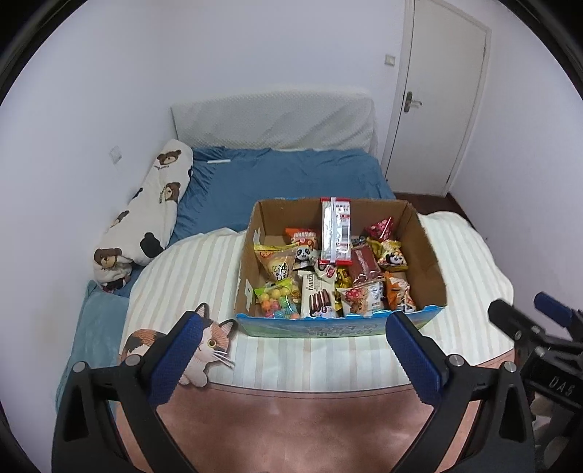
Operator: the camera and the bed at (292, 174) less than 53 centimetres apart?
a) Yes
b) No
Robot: b) No
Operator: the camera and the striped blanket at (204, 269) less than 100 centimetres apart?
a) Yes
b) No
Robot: a) Yes
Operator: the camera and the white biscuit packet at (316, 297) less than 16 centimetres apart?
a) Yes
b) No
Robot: b) No
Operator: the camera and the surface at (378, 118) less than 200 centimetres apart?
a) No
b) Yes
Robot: b) Yes
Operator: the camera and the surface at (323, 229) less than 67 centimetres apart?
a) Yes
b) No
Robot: a) Yes
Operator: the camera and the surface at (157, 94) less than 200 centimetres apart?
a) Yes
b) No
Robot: a) Yes
